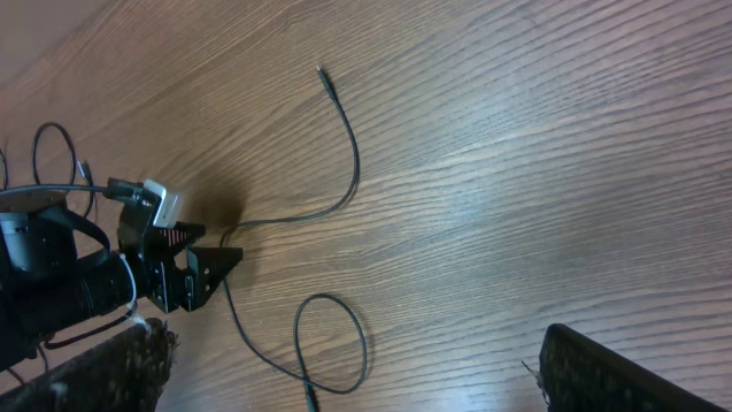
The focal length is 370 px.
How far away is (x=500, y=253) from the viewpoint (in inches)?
14.42

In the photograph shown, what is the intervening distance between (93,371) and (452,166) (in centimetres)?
34.5

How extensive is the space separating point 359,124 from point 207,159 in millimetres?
225

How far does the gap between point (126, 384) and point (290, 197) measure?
1.262 feet

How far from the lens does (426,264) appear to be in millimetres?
395

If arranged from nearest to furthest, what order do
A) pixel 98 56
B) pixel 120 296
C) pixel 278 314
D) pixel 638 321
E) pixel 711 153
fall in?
pixel 711 153 → pixel 638 321 → pixel 120 296 → pixel 278 314 → pixel 98 56

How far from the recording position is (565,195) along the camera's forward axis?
1.114 feet

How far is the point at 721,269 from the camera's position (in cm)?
30.2

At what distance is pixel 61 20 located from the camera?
0.59m

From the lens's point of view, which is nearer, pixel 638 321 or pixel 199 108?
pixel 638 321

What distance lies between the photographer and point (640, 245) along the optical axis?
1.053 ft

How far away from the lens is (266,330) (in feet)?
1.59

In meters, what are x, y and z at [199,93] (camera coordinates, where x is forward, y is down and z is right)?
(0.494, -0.150, -0.223)

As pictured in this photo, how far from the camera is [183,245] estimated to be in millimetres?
427

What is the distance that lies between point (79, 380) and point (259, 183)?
418 millimetres

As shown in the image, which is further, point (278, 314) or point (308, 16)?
point (278, 314)

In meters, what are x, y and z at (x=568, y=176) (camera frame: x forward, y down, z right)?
(0.337, -0.027, 0.183)

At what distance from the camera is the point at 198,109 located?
49.8 cm

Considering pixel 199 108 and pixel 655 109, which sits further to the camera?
pixel 199 108

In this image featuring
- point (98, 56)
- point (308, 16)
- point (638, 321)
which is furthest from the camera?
point (98, 56)

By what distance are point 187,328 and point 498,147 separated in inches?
19.24

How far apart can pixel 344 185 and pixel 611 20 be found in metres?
0.29

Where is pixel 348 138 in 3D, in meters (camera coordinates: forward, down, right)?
(0.417, -0.075, -0.019)
